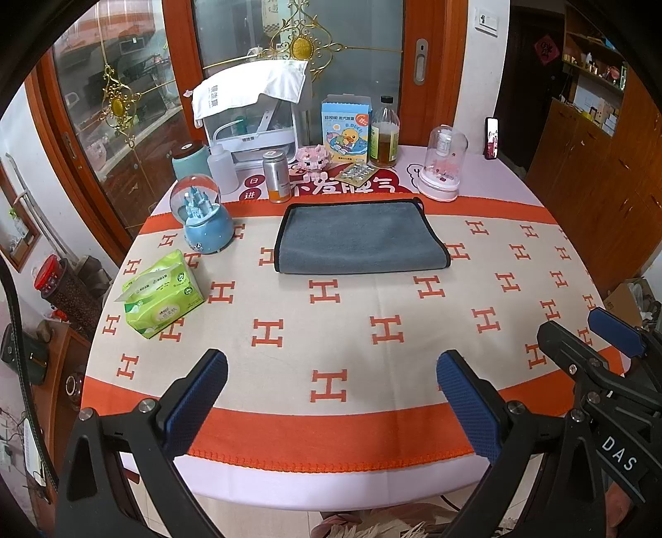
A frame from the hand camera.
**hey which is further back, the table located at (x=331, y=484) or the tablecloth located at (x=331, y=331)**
the tablecloth

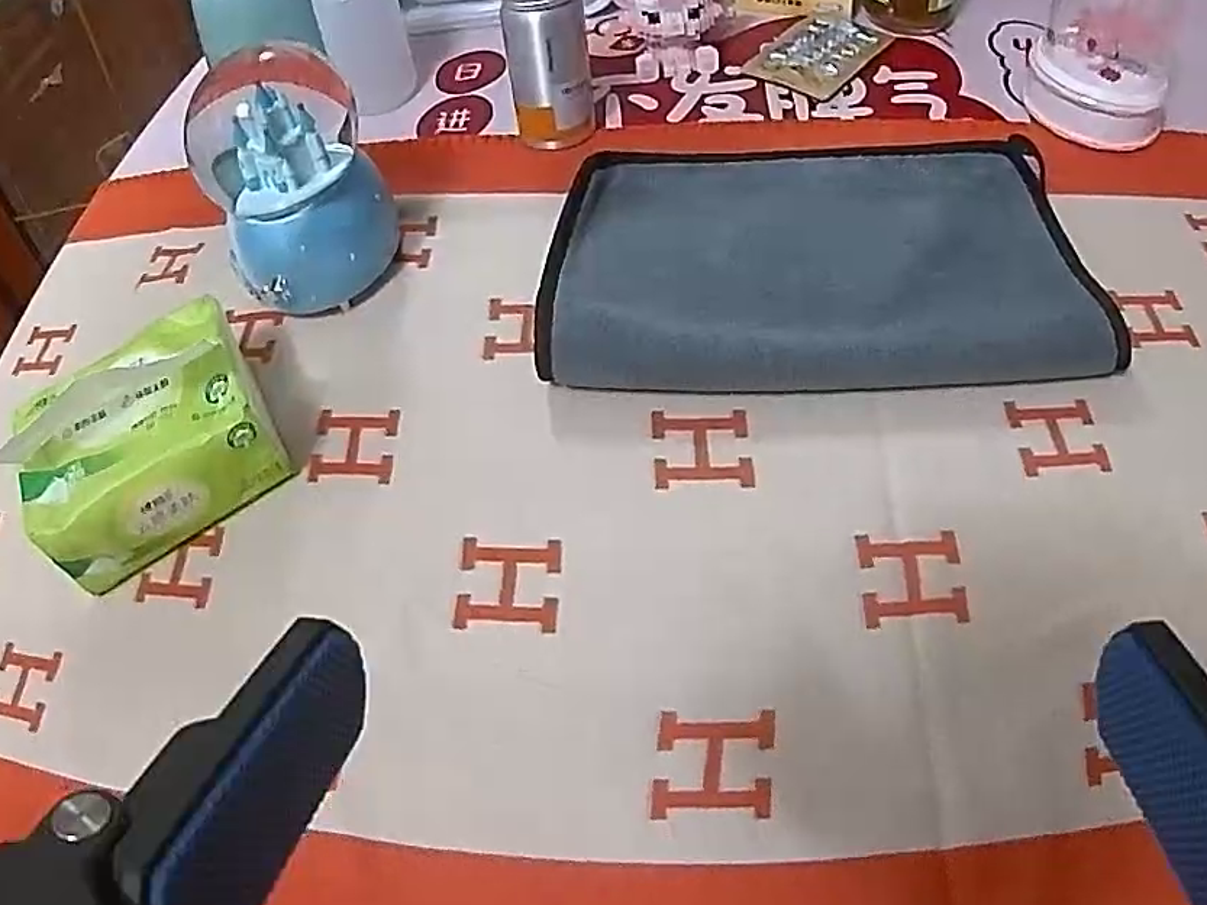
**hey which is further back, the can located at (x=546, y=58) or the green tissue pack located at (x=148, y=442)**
the can

